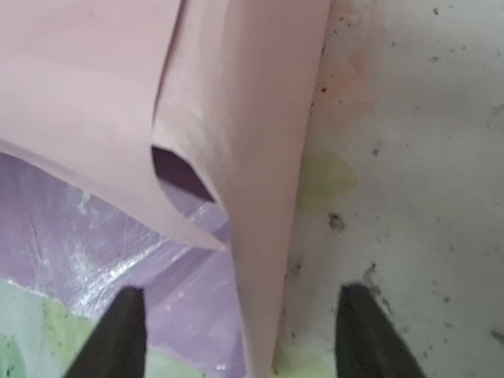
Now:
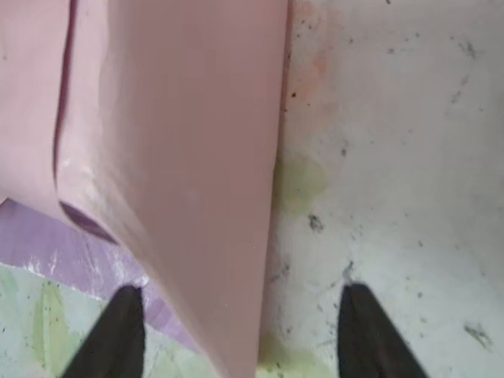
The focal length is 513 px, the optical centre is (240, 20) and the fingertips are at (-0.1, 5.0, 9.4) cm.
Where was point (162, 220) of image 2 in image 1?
[252, 184]
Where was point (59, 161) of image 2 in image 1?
[163, 97]
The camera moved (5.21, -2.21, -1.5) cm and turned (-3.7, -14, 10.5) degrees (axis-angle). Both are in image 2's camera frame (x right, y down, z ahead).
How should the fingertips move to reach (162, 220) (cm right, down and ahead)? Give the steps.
In image 1: (252, 184)
Lens distortion: small
Without the rotation = (252, 184) rotated by (3.7, 14, -10.5) degrees = (407, 138)
Disparity in x = 407 - 162 = 245 px
Pixels from centre = 407 - 240 = 167 px
Depth = (focal length × move right - pixels from centre × move ahead) / disparity = (513 × 5.21 - 167 × (-1.5)) / 245 = (2672.73 - (-250.5)) / 245 = 2923.23 / 245 = 11.9 cm
Right of the camera ≈ -1.8 cm
Down from the camera ≈ 4.3 cm
Offset = (right, down, depth) - fingertips = (-1.8, 4.3, 11.9) - (-0.1, 5.0, 9.4) = (-1.7, -0.7, 2.5) cm
If I closed now, would that point be between the fingertips? no
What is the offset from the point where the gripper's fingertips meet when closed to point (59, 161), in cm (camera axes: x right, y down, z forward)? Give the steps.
In image 1: (163, 97)
Lens distortion: small
Without the rotation = (163, 97) rotated by (3.7, 14, -10.5) degrees = (301, 64)
Disparity in x = 301 - 59 = 242 px
Pixels from centre = 301 - 240 = 61 px
Depth = (focal length × move right - pixels from centre × move ahead) / disparity = (513 × 5.21 - 61 × (-1.5)) / 242 = (2672.73 - (-91.5)) / 242 = 2764.23 / 242 = 11.4 cm
Right of the camera ≈ -4.0 cm
Down from the camera ≈ 2.9 cm
Offset = (right, down, depth) - fingertips = (-4.0, 2.9, 11.4) - (-0.1, 5.0, 9.4) = (-3.9, -2.1, 2.0) cm
If I closed now, would that point be between the fingertips? no
